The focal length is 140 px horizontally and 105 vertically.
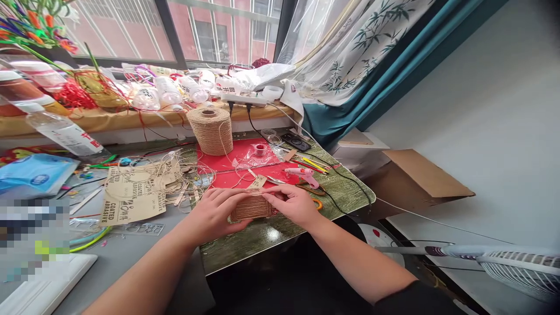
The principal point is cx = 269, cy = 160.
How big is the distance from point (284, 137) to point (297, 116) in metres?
0.138

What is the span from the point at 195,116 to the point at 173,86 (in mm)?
199

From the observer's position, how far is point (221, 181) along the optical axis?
0.455 meters

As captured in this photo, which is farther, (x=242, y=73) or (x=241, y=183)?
(x=242, y=73)

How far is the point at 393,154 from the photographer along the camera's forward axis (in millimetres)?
850

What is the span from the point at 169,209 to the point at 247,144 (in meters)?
0.399

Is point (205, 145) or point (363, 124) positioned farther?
point (363, 124)

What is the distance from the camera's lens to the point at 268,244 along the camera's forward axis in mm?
338

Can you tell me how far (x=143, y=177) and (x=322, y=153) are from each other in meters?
0.669

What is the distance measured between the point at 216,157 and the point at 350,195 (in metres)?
0.518

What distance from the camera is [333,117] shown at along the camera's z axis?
0.703m

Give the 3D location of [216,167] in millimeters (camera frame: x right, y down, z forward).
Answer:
(-189, 33, 489)

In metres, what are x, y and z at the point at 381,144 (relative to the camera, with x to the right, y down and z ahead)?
(0.701, -0.137, 0.865)

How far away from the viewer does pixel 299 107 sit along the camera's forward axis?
611mm

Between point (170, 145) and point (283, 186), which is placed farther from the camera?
point (170, 145)

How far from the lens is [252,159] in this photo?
541 millimetres

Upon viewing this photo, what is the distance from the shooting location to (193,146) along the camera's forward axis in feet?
1.876

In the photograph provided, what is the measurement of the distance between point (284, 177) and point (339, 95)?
0.570 metres

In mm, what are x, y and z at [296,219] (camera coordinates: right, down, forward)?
(53, 155, 278)

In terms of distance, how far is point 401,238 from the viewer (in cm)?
101.4

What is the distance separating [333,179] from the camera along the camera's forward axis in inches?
20.63

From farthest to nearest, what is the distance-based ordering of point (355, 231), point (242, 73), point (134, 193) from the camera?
point (242, 73) > point (355, 231) > point (134, 193)

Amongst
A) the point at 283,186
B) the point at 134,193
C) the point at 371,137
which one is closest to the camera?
the point at 283,186
